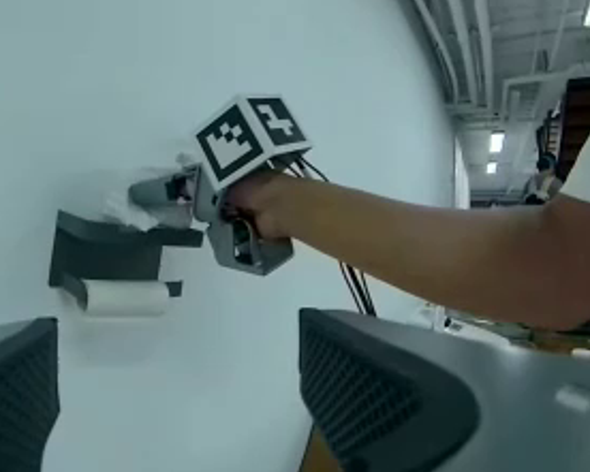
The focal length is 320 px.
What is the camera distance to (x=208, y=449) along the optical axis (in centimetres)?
66.6

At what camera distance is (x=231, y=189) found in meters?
0.290

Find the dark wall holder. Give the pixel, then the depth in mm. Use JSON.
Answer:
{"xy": [95, 253], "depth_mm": 354}

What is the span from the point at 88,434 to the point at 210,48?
673 millimetres

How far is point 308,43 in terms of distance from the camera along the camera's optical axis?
80.3 cm

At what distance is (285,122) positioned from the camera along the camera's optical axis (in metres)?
0.288

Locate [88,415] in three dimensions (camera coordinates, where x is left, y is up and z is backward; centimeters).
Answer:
(27.3, -28.3, -39.4)

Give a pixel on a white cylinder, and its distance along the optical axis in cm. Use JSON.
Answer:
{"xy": [122, 297], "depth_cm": 32.2}

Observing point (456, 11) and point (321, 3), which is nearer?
point (321, 3)

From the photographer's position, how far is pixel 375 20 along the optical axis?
1341mm

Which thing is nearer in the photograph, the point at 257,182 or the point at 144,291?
the point at 257,182

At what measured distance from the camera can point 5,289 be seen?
0.269 metres

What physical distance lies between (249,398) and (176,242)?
0.546m

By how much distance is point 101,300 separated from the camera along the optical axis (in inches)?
11.90

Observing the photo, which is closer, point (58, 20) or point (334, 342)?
point (334, 342)

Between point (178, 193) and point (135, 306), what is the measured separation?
0.464 ft

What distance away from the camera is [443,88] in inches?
139.19

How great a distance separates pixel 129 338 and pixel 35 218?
23.4 centimetres

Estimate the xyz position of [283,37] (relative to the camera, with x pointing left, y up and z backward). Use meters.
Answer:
(0.001, 0.466, -0.693)
